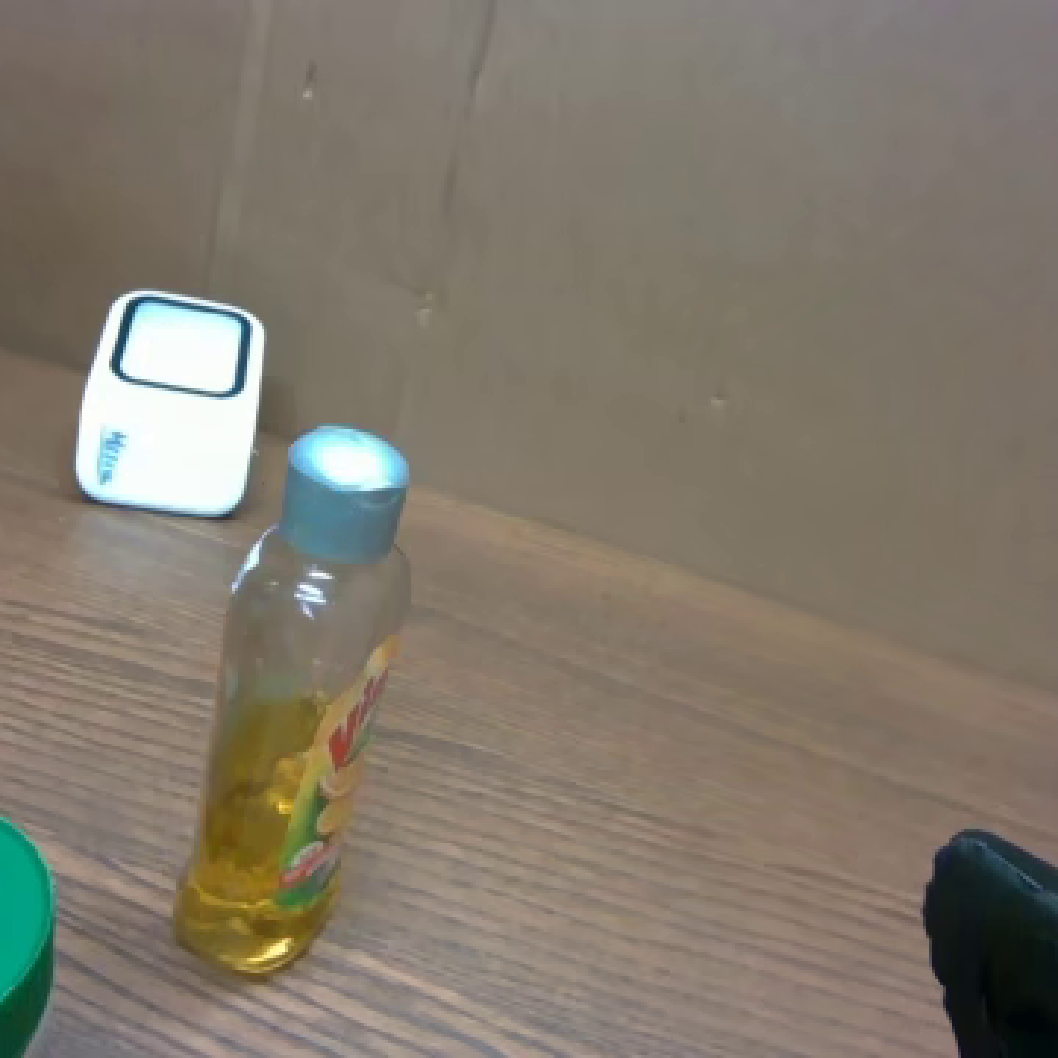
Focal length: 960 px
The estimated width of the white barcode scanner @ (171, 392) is 86 millimetres.
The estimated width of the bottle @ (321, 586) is 40 millimetres.
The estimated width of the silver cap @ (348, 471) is 29 millimetres.
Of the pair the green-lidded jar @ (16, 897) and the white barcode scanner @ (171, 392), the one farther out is the white barcode scanner.
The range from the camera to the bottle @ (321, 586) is 239 millimetres.
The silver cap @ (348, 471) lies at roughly 234 millimetres from the camera.
